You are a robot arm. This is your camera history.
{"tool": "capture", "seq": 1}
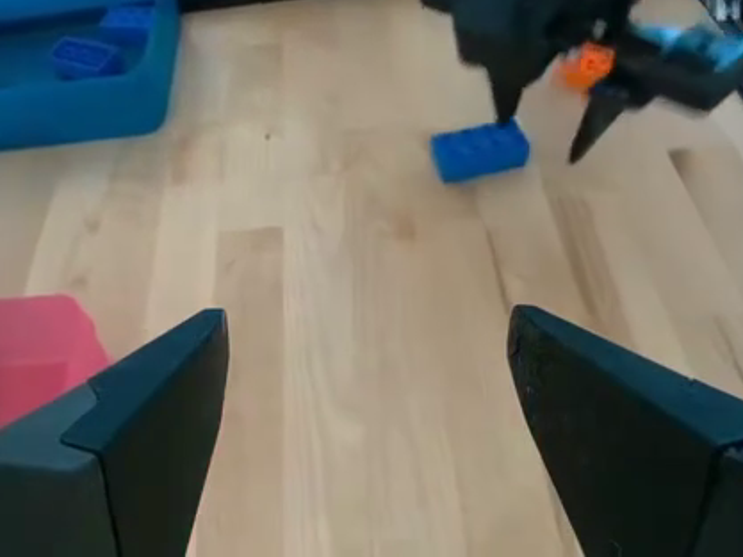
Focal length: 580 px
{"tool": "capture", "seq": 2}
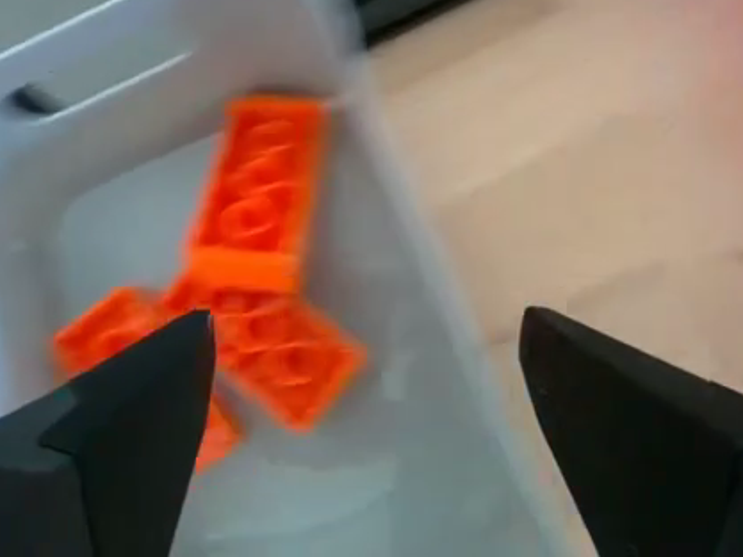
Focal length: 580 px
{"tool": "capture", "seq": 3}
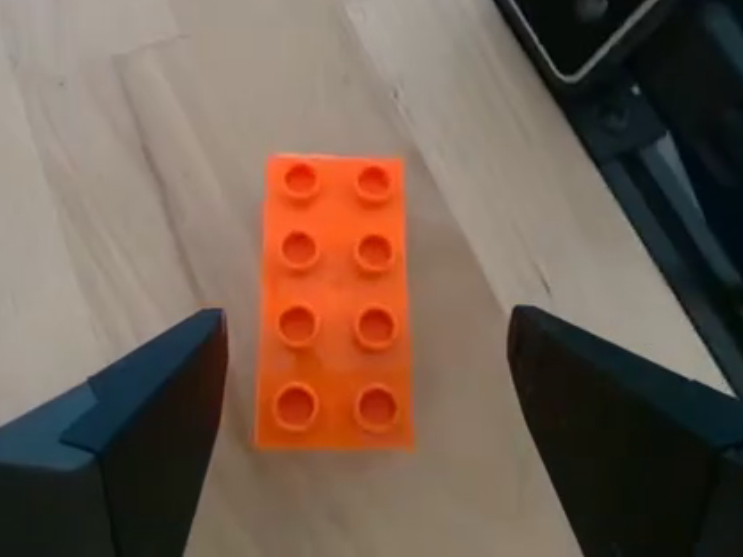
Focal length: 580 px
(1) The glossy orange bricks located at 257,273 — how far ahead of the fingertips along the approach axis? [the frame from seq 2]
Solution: Approx. 0.064 metres.
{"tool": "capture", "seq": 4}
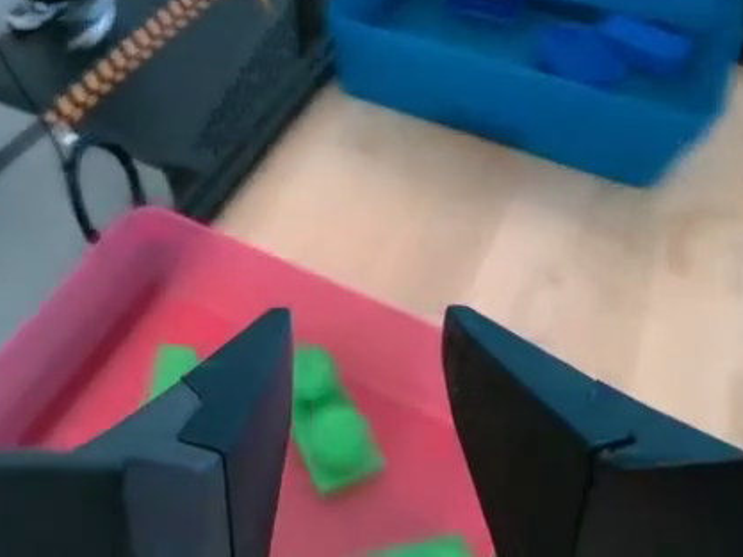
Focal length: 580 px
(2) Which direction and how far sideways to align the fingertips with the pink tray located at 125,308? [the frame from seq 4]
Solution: Just about 0.114 metres left.
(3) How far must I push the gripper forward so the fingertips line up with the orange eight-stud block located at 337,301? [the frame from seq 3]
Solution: 0.013 metres forward.
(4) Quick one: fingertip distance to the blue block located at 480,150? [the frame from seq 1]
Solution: 0.329 metres from the fingertips.
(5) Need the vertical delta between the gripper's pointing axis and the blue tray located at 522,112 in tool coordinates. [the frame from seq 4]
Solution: Roughly 0.009 metres up.
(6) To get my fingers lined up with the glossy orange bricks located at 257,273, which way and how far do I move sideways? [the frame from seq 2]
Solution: I'd say 0.028 metres left.
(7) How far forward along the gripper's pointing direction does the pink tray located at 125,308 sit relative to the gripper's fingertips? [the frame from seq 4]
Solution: Estimated 0.187 metres.
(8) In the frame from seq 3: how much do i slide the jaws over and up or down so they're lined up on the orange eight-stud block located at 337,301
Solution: 0.005 metres left and 0.002 metres up in the gripper's frame.
